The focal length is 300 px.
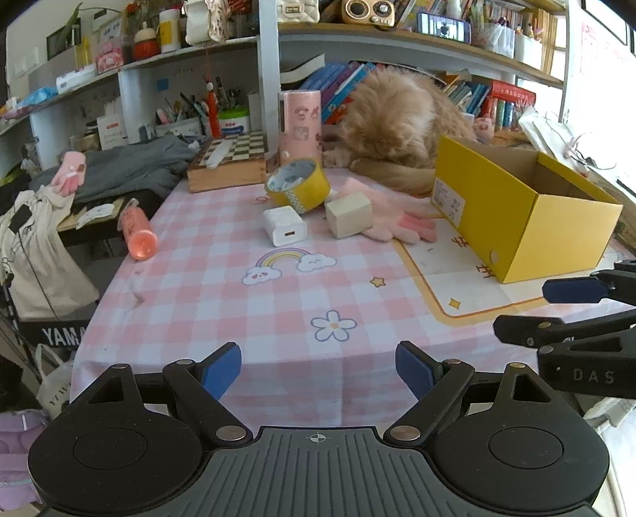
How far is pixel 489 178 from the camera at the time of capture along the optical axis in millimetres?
296

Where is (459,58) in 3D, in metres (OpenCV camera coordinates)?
(0.462, -0.712, 0.708)

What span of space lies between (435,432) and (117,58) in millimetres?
945

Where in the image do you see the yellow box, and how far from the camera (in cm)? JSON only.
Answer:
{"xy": [529, 223], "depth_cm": 24.5}

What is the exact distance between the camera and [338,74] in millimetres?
644

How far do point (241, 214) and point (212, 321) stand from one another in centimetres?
20.6

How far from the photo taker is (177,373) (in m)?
0.085

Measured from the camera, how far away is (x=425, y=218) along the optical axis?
38.8cm

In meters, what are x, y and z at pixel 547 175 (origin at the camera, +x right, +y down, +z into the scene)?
(0.415, -0.181, 0.402)

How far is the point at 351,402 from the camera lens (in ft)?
0.924

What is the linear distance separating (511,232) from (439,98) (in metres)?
0.376

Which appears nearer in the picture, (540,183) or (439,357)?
(439,357)

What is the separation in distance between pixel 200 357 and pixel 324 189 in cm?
27.0

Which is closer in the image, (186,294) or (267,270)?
(186,294)

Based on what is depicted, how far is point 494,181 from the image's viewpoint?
0.948ft

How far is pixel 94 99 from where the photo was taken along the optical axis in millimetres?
693

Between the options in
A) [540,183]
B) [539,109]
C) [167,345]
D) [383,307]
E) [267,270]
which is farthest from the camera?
[539,109]

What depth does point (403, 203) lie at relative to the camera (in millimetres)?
408
